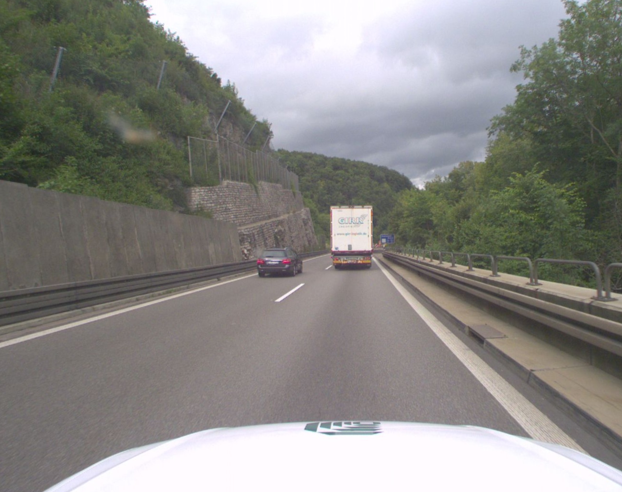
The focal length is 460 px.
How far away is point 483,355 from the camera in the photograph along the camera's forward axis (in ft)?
20.2

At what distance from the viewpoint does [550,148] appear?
3576 cm

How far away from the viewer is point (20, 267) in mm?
10587

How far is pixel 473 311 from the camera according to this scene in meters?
9.11

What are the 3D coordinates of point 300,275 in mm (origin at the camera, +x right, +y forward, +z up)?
(-436, 23759, -1496)

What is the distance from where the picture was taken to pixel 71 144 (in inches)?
801

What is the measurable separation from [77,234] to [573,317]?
12.1 m

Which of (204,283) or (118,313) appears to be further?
(204,283)

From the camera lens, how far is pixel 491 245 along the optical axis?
23563mm

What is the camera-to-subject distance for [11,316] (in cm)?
941

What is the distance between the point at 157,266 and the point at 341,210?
12931 millimetres

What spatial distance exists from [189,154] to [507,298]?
29.0 metres

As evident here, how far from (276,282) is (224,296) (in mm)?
5322

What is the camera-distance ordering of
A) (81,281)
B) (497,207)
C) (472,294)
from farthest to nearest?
(497,207) > (81,281) > (472,294)

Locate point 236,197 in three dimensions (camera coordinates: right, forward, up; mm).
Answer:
(-5318, 34161, 3469)

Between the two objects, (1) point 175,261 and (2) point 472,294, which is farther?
(1) point 175,261

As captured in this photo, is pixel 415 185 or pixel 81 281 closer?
pixel 81 281

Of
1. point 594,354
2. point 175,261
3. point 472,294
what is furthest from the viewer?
point 175,261

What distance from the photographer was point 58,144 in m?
19.3

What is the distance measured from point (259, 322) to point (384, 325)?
8.57 ft

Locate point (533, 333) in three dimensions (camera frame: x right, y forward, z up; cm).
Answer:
(326, 659, -126)

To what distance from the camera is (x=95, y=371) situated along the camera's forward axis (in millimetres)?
5999

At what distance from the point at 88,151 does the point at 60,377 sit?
1767 centimetres
